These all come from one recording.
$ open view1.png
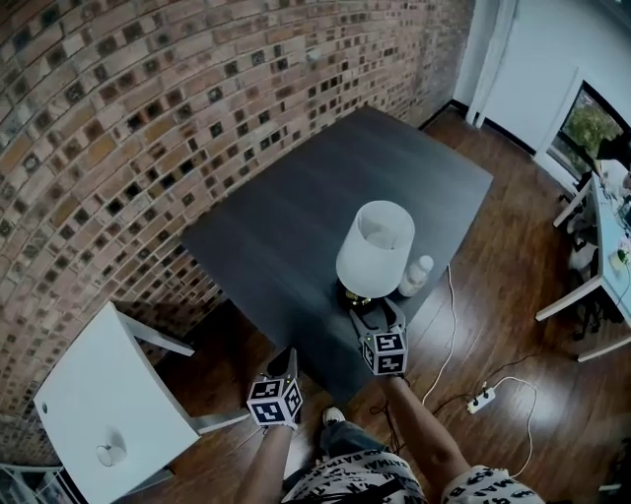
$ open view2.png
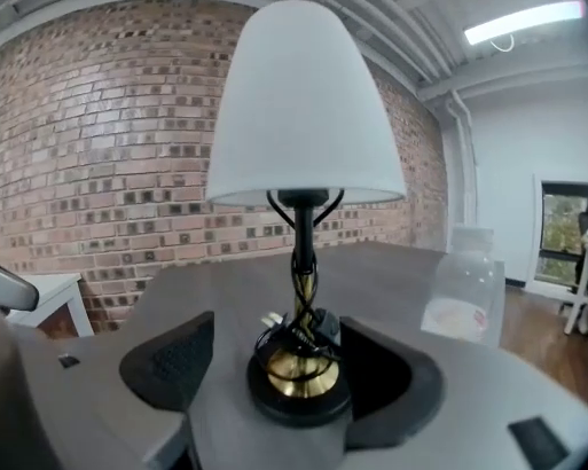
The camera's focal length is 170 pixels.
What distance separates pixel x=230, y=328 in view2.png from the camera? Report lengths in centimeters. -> 27.5 centimetres
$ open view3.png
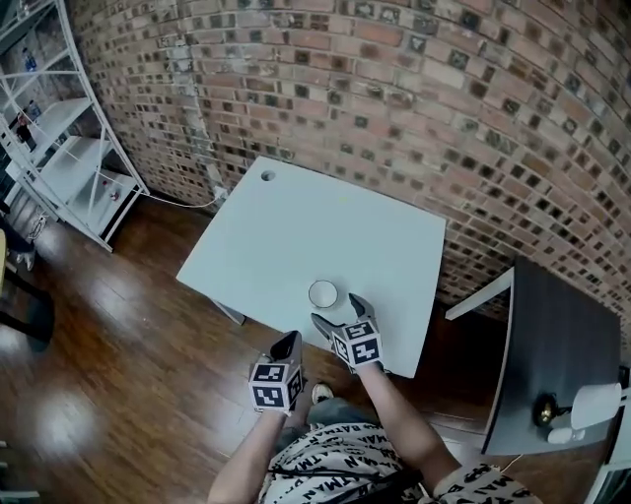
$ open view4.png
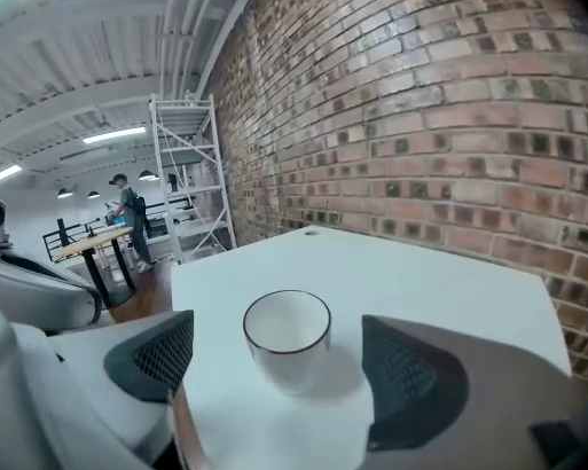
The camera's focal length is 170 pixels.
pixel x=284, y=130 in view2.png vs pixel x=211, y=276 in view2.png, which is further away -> pixel x=211, y=276 in view2.png
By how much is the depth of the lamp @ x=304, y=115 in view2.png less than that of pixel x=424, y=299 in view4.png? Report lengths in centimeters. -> 18.3 centimetres
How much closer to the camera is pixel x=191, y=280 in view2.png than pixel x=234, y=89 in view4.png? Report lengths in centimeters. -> 56.3 centimetres
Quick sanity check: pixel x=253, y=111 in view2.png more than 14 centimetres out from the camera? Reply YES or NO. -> NO
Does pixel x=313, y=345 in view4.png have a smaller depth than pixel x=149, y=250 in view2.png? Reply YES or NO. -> YES
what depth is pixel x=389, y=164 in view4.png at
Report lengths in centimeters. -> 46.8 centimetres
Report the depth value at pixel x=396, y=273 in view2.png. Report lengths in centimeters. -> 52.4 centimetres
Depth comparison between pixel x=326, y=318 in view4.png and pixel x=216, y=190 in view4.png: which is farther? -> pixel x=216, y=190 in view4.png
